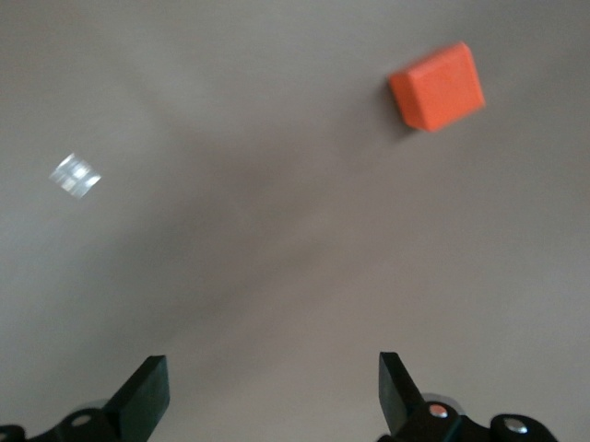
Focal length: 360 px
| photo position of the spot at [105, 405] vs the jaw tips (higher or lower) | lower |
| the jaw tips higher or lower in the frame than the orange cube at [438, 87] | lower |
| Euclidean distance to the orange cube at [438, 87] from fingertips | 232 millimeters |
